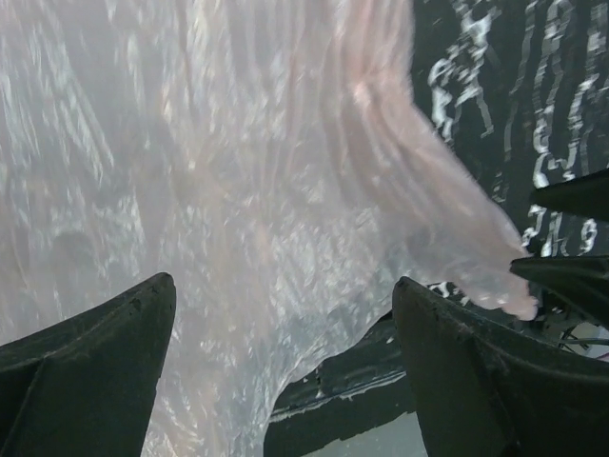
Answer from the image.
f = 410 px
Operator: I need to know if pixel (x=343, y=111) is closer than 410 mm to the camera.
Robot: Yes
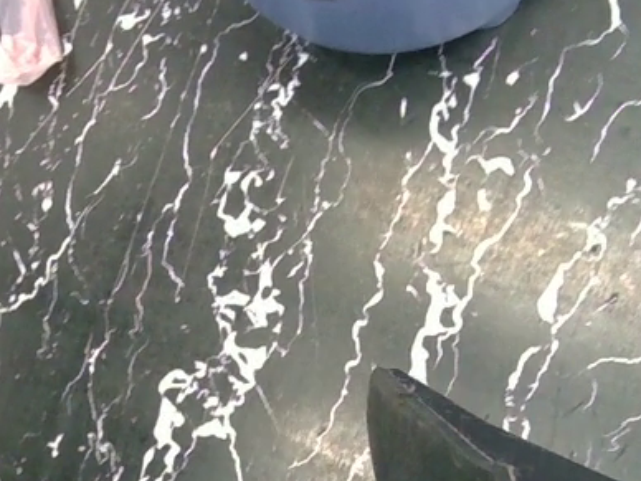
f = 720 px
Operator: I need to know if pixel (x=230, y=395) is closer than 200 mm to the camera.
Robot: No
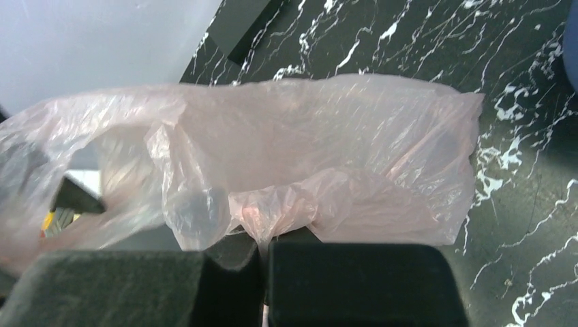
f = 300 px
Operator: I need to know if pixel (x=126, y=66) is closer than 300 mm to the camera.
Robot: No
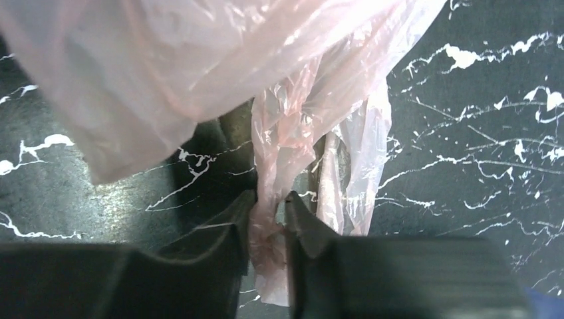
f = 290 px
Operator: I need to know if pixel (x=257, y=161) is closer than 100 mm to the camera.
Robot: No
